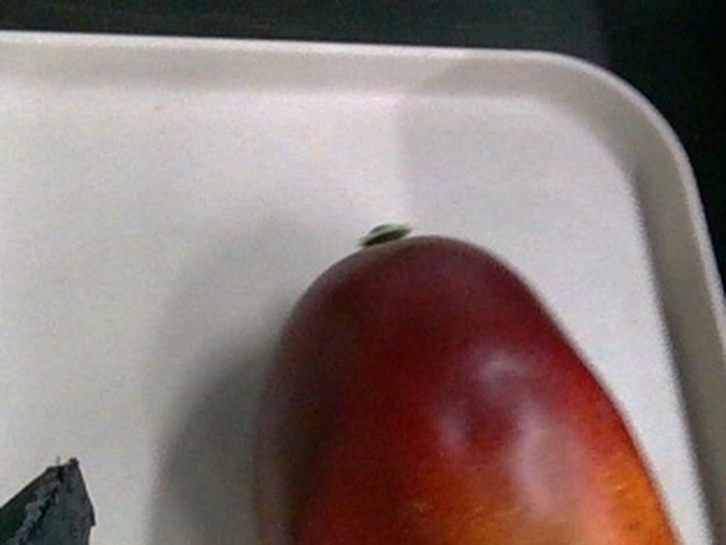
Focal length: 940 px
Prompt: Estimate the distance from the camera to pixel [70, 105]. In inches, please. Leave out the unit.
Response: 8

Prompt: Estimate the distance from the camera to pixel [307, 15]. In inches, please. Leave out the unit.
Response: 9

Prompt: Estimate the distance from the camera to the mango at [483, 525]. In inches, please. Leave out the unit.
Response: 5

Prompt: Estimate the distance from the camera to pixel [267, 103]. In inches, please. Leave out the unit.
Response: 8

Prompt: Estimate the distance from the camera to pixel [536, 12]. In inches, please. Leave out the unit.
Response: 9

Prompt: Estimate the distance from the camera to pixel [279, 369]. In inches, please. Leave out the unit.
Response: 6

